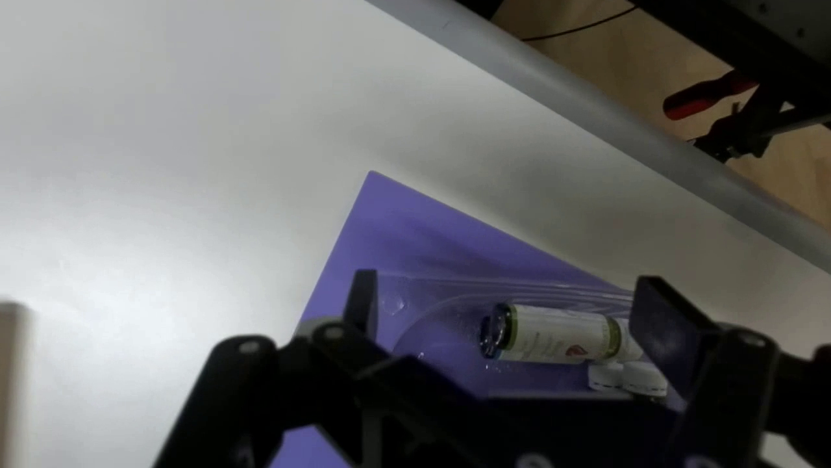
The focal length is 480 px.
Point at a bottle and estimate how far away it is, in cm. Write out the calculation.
Position in the image: (529, 333)
Endpoints: (559, 363), (563, 310)
Apparent span = √((563 - 559)² + (363 - 310)²) = 53 px
Actual span ≈ 2.9 cm
Depth = focal length · actual span / apparent span = 480 · 2.9 / 53 = 26.3 cm
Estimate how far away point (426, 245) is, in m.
0.278
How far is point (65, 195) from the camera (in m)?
0.245
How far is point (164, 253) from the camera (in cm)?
25.3
